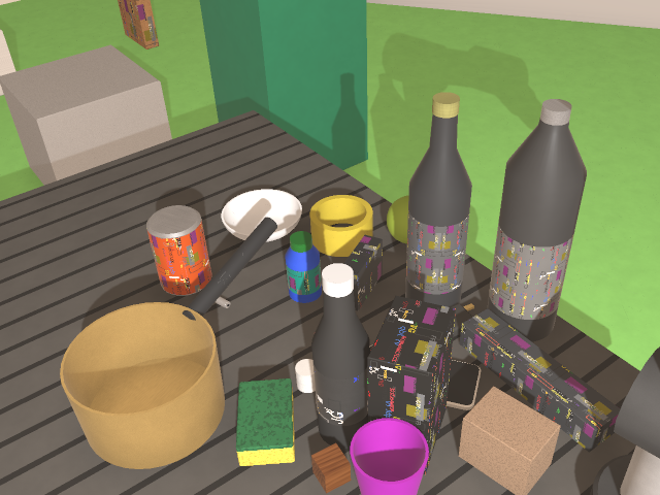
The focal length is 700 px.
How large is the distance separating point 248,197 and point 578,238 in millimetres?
1637

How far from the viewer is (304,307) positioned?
0.968m

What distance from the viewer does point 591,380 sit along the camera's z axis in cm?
84.8

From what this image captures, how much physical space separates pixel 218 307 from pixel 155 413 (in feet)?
0.882

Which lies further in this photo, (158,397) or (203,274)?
(203,274)

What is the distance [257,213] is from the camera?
113.9 cm

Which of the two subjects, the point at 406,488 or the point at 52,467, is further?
the point at 52,467

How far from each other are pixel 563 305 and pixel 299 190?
4.210ft

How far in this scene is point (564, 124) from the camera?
741mm

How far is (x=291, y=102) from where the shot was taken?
251.8 centimetres

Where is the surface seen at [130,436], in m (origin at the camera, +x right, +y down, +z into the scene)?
(-0.209, 0.198, 0.737)

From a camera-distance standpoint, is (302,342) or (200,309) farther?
(302,342)

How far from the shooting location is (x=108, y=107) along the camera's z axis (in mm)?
2552

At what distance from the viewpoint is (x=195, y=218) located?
3.136 feet

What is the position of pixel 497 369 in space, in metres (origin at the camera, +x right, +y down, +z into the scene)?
(0.203, 0.148, 0.852)

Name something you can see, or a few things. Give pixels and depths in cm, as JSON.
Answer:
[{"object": "sponge", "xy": [265, 423], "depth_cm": 77.6}, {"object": "bottle", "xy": [340, 360], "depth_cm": 69.9}, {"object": "can", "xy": [179, 250], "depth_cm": 94.4}]

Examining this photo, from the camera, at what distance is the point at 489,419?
72.6 cm

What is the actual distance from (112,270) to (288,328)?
29.9 centimetres
